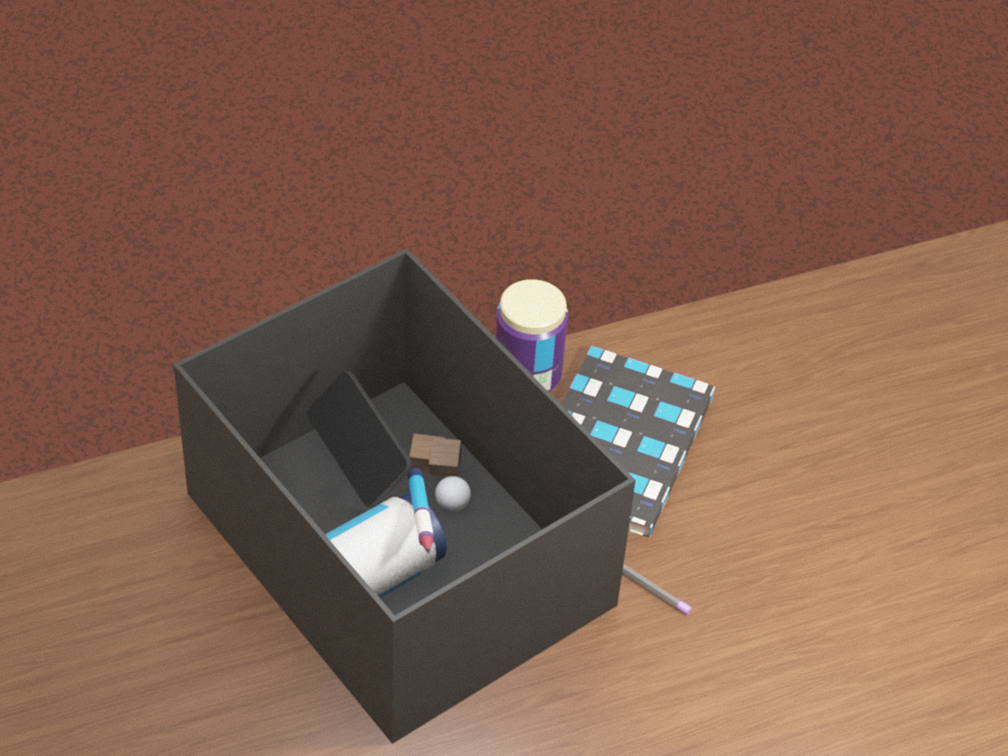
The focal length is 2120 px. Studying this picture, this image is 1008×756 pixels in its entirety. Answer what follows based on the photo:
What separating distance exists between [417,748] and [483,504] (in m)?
0.325

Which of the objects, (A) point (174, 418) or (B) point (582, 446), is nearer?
(B) point (582, 446)

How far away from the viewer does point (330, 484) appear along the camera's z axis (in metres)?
2.401

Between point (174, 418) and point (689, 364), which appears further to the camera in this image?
point (174, 418)

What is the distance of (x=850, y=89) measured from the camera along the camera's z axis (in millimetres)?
3845

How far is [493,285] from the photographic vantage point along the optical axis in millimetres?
3481

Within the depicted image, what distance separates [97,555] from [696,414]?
27.70 inches

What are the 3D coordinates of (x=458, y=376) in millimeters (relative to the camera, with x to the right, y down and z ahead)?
(-51, -1, 2375)

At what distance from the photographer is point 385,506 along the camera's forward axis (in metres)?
2.281

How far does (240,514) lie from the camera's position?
2.260 metres

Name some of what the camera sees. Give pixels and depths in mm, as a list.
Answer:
- jar (534, 328): 2414 mm
- marker (421, 509): 2246 mm

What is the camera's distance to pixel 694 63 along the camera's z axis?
387.3 cm

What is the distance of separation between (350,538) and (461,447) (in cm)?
24.8

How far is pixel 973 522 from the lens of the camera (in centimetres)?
241.0

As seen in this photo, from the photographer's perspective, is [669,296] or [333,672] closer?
[333,672]

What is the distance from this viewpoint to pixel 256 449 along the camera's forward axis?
94.75 inches

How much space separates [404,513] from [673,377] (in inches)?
16.39

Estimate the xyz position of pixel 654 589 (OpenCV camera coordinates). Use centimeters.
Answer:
(16.5, 23.1, 231.8)
